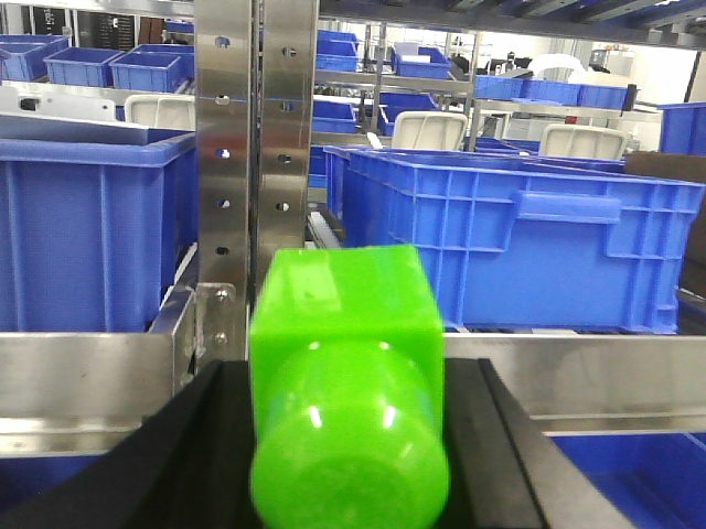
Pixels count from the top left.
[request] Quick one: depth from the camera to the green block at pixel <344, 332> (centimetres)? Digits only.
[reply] 8.3
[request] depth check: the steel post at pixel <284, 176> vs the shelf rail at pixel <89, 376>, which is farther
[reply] steel post
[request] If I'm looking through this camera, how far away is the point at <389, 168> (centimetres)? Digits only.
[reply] 51.0
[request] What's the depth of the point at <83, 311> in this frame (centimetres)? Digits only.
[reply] 42.9
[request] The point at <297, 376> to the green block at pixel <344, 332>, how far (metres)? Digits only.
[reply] 0.010
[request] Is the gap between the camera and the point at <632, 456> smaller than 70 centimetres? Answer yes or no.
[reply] No.
